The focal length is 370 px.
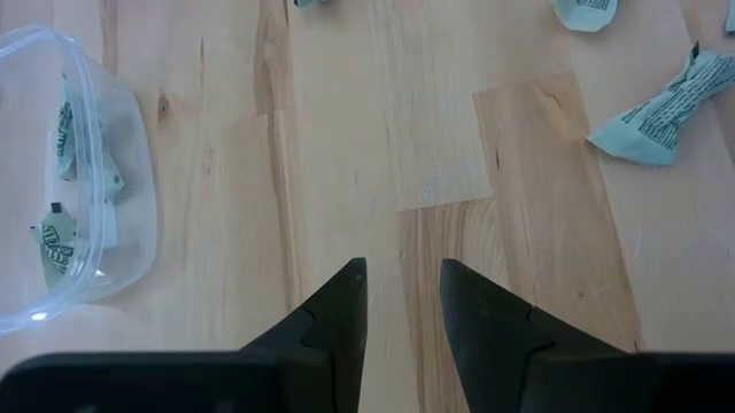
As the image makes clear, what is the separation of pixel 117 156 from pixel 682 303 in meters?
0.282

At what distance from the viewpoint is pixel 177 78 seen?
217mm

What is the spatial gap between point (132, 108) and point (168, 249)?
0.301ft

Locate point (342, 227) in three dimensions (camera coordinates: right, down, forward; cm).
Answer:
(-1.3, 0.8, 17.4)

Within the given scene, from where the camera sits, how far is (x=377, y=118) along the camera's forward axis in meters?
0.179

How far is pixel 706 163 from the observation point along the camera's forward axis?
0.139 m

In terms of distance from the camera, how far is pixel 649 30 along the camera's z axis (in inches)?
6.01

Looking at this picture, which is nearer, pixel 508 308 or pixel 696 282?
pixel 508 308

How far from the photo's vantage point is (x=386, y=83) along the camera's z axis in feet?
0.593

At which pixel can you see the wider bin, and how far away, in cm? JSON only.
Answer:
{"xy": [69, 185], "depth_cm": 22.1}

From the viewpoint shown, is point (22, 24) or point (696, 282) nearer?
point (696, 282)

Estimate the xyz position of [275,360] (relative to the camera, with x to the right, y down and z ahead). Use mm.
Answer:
(-9, 14, 35)

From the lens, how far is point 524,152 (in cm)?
15.8

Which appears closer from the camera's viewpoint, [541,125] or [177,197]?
[541,125]

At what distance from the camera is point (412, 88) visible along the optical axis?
0.177 meters

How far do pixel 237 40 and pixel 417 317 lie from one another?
0.179 meters

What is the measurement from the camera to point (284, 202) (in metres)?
0.184

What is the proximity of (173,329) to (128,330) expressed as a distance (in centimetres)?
3.0
